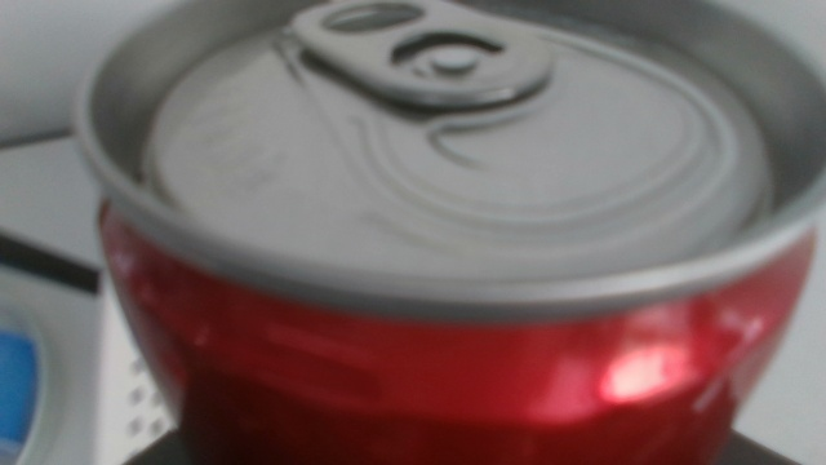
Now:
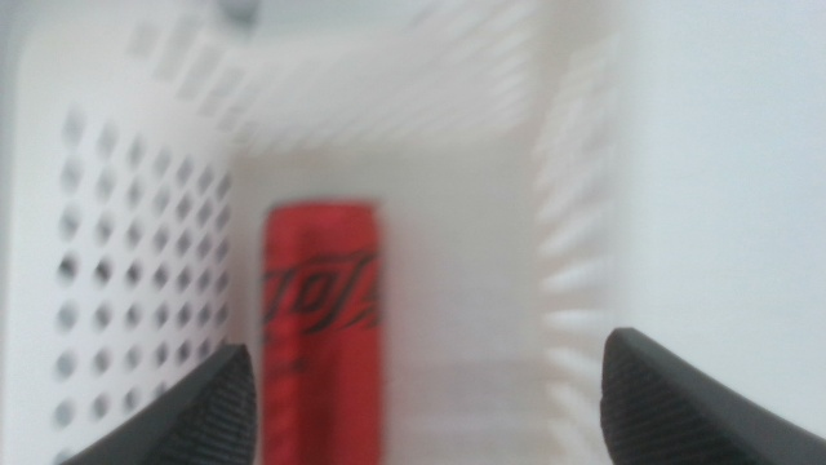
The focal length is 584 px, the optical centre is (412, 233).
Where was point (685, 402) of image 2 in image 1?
on the gripper
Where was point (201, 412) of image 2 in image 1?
on the gripper
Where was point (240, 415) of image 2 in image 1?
on the gripper
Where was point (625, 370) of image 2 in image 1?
on the gripper
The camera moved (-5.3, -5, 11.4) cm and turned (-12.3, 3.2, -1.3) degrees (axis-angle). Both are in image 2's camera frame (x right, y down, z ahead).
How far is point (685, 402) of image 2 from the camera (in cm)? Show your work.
Match in image 1: it moves with the camera, so can't triangulate
Depth by eye ~ 8.8 cm
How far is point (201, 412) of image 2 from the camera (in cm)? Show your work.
Match in image 1: it moves with the camera, so can't triangulate
Depth by eye ~ 9.3 cm
